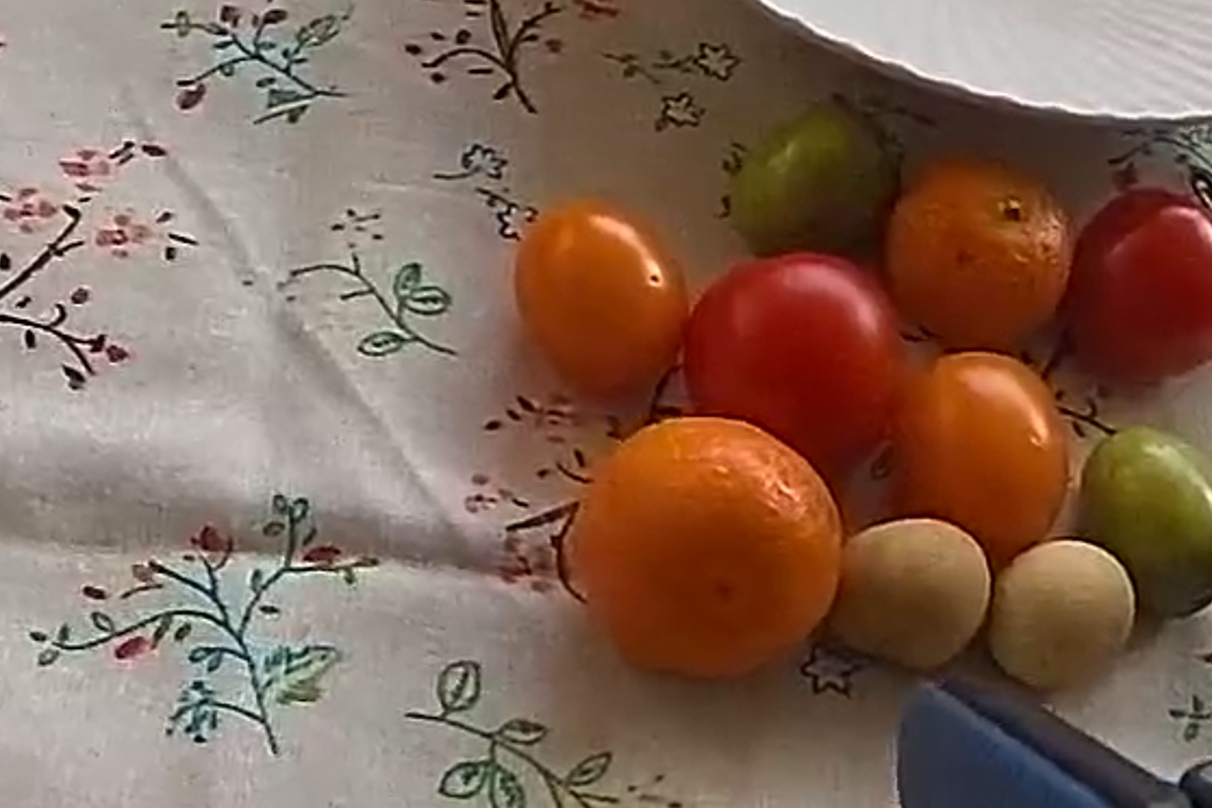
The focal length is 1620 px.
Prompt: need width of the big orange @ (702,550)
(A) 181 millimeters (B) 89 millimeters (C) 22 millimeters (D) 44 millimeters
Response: D

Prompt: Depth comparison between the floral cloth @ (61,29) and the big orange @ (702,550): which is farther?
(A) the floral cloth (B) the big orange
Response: A

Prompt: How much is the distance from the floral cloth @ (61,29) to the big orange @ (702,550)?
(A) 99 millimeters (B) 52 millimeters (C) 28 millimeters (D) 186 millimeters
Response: D

